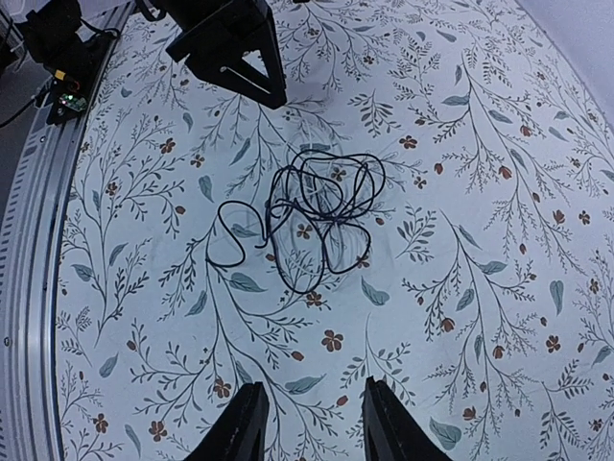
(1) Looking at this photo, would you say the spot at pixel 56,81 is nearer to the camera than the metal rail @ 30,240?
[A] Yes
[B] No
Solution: B
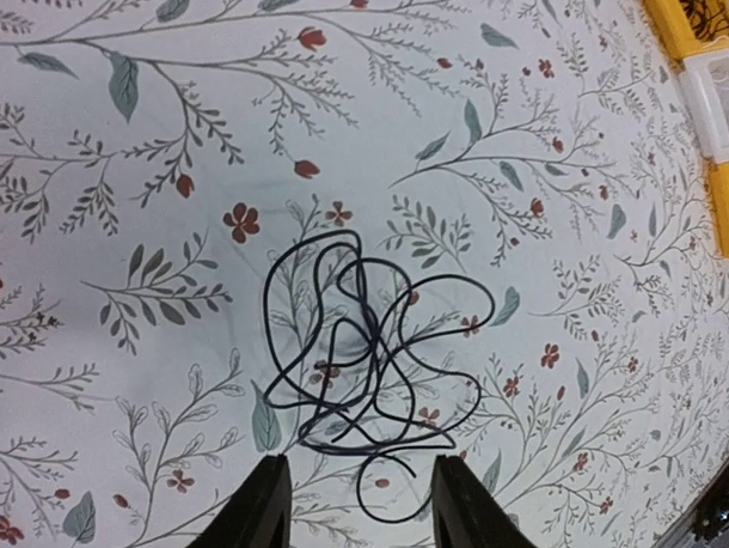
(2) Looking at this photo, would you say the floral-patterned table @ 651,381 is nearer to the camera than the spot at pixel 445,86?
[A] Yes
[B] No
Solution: B
